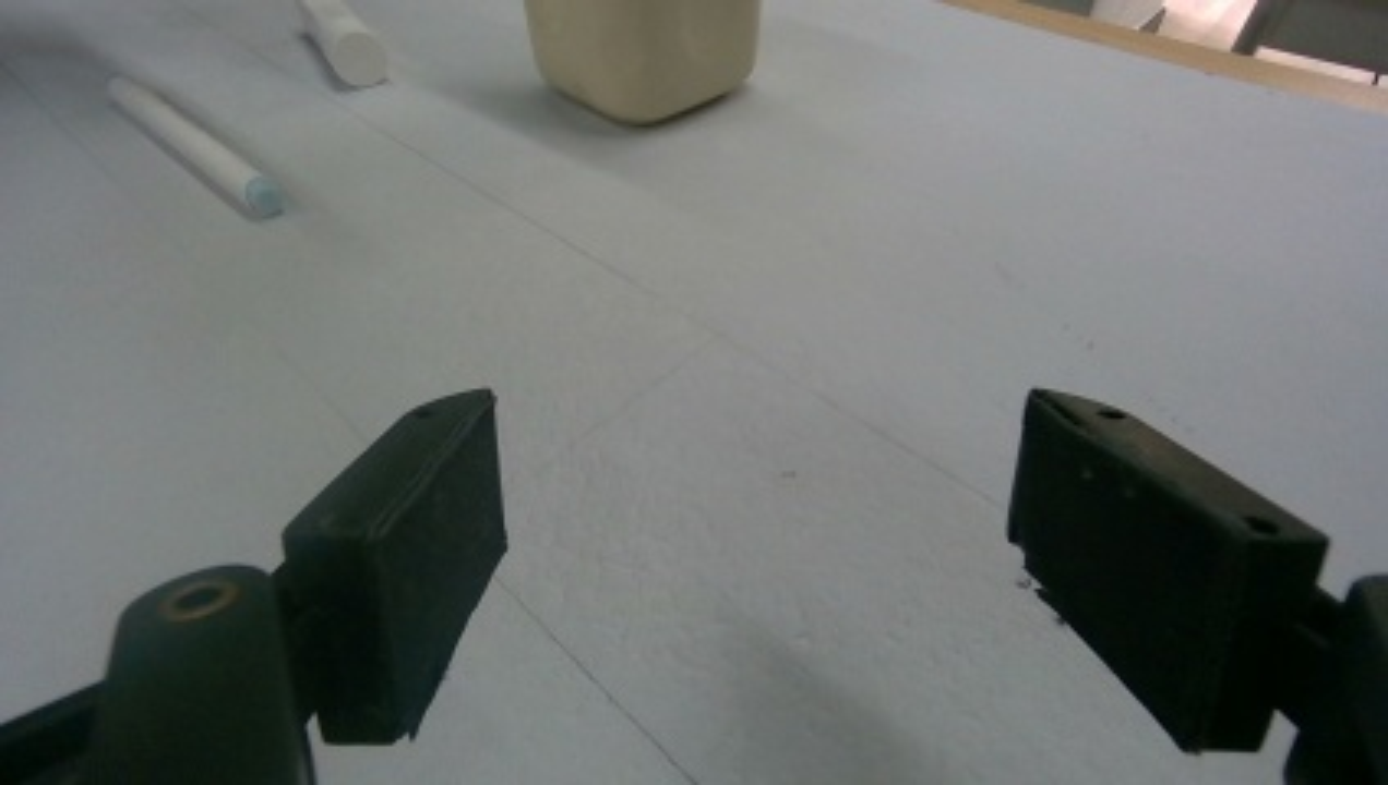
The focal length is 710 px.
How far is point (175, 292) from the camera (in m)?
0.224
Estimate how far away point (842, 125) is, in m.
0.298
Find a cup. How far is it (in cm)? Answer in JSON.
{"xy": [646, 50], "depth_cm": 26.7}
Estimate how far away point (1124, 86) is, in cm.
32.5
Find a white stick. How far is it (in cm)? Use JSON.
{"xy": [184, 148], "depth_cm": 27.4}
